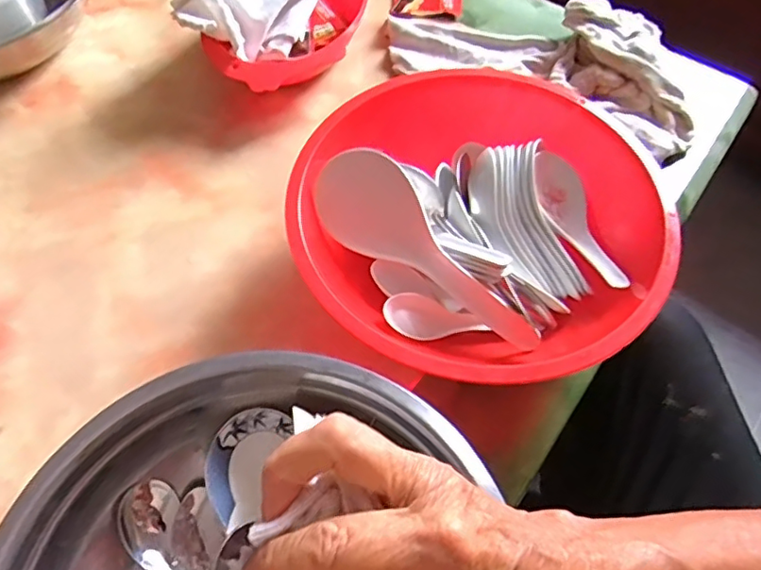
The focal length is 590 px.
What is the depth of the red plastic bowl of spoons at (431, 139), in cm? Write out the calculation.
Endpoints: (284, 227), (679, 227)
True size ~ 27.8 cm
Apparent size = 679 - 284 = 395 px
Distance from the camera = focal length * true size / apparent size = 590 * 27.8 / 395 = 41.5 cm
